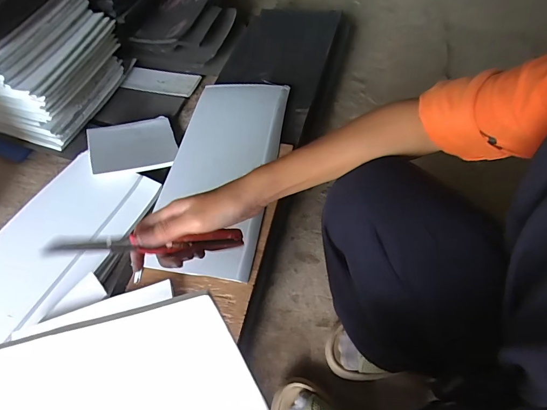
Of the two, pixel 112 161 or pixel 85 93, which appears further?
pixel 85 93

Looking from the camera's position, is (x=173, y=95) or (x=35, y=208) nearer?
(x=35, y=208)

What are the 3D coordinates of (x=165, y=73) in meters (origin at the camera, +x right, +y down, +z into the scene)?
(-0.312, -0.381, 1.009)

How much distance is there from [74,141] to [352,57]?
0.793m

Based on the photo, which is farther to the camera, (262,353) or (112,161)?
(112,161)

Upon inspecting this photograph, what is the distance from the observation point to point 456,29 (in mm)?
1177

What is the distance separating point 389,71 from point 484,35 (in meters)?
0.452

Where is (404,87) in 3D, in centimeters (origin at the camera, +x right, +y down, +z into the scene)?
(38.3, -34.4, 101.9)

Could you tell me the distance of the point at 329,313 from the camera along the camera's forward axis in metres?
0.655

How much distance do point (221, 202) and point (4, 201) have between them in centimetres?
80.2

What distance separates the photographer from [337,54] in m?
1.021

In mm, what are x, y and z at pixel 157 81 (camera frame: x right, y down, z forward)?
(-332, -353, 1000)

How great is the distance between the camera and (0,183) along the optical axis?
0.865 metres

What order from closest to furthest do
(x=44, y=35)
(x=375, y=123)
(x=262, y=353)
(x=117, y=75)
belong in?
(x=375, y=123) < (x=262, y=353) < (x=44, y=35) < (x=117, y=75)

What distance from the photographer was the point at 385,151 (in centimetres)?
35.1

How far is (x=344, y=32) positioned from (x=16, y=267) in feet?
3.480

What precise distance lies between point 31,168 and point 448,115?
0.957 meters

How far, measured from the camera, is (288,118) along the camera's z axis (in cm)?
79.9

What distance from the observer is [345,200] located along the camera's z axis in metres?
0.368

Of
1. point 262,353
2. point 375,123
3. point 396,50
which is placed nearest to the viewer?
point 375,123

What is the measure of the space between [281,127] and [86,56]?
19.94 inches

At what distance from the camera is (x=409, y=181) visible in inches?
14.04

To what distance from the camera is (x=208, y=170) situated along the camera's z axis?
834 millimetres
